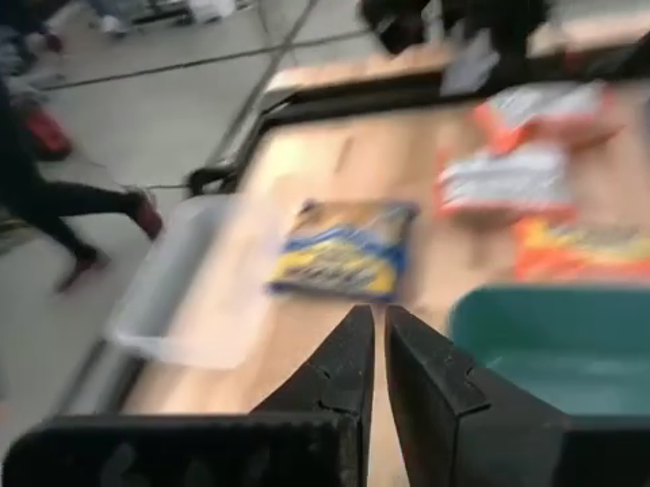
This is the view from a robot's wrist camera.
Is the spot at pixel <320, 114> more than 100 cm from where the picture was taken? Return a boolean.
False
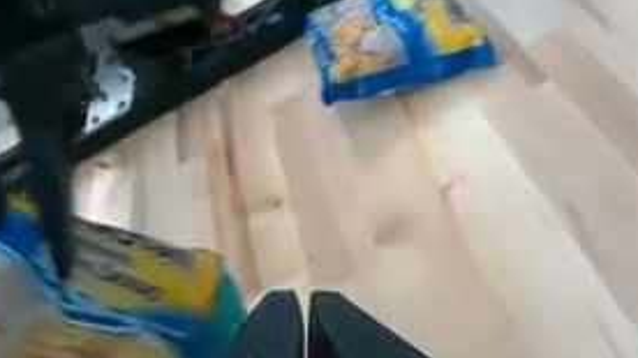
Is the spot at pixel <84, 169> more than 30 cm from where the picture was taken? Return a boolean.
True
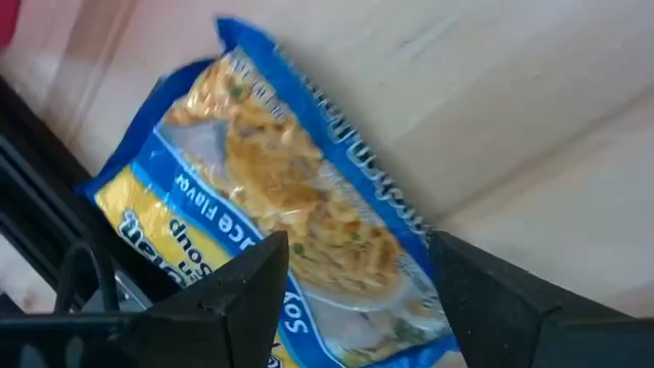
Is the spot at pixel <169, 60> more than 30 cm from where the picture was taken? Return a boolean.
False
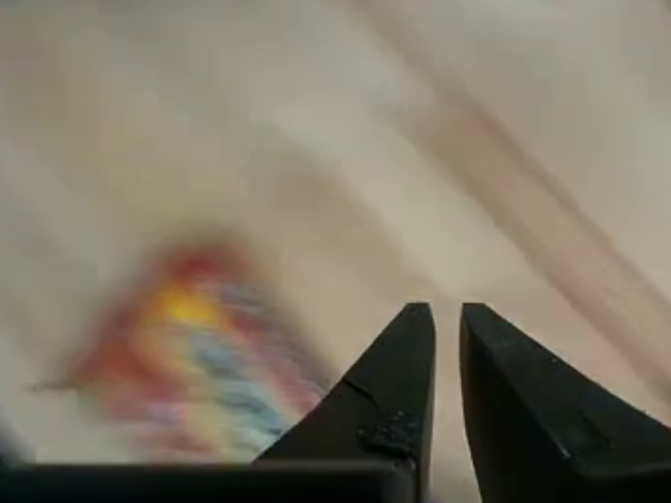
Is the spot at pixel <79, 124> more than 10 cm from where the picture was taken? Return a boolean.
True
